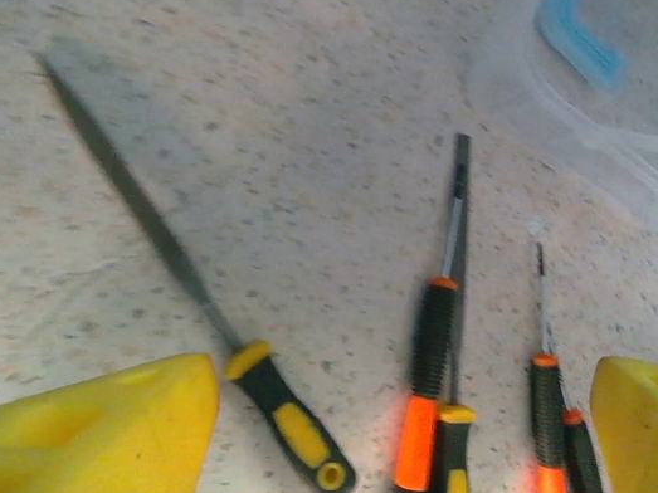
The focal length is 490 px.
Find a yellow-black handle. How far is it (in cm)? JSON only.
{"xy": [308, 445], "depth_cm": 15.8}
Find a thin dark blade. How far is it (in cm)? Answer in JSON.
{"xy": [165, 242], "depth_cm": 16.1}
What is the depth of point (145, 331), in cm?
15.6
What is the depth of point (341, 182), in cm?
19.4
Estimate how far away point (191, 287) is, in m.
0.163
